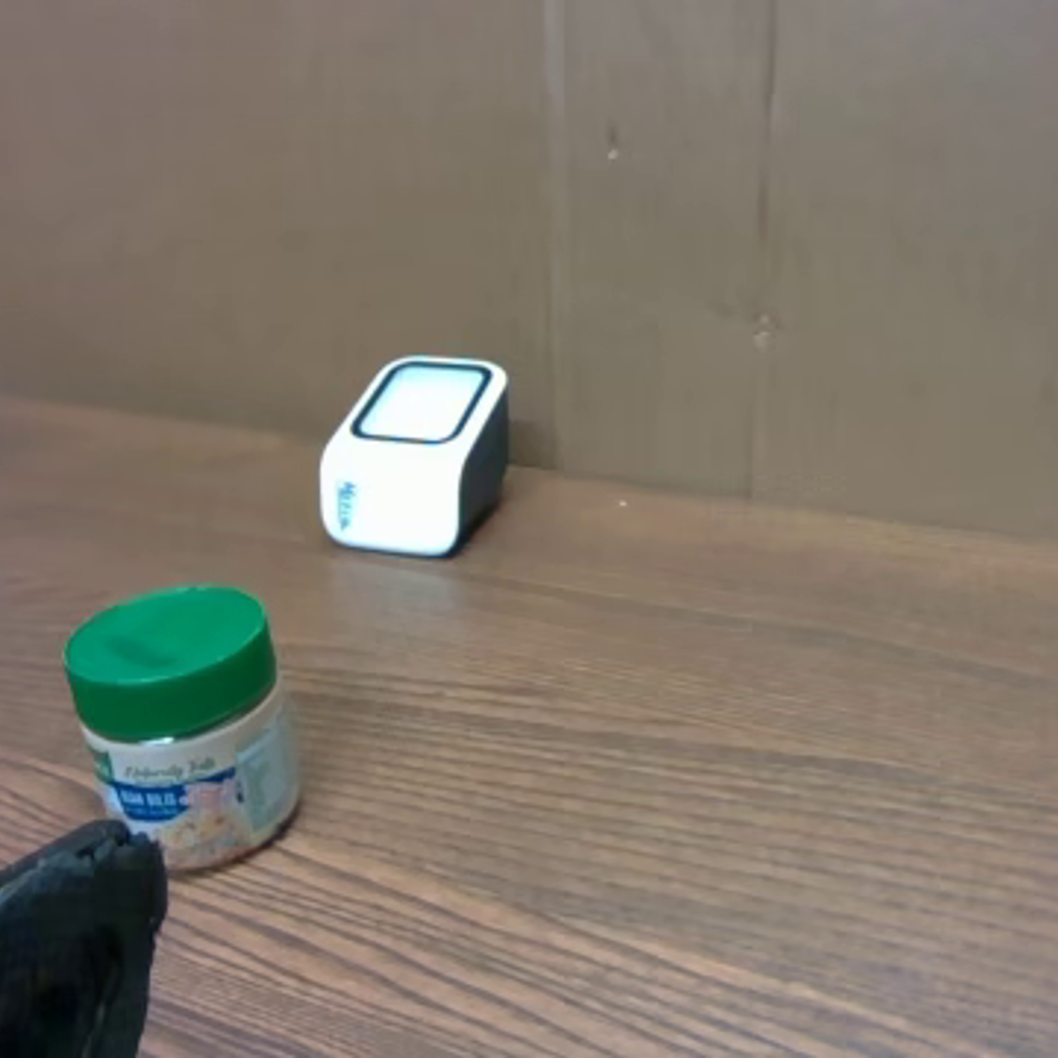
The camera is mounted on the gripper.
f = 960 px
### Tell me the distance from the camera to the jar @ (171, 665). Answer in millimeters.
roughly 313 mm

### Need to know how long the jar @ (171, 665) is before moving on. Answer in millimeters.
roughly 98 mm

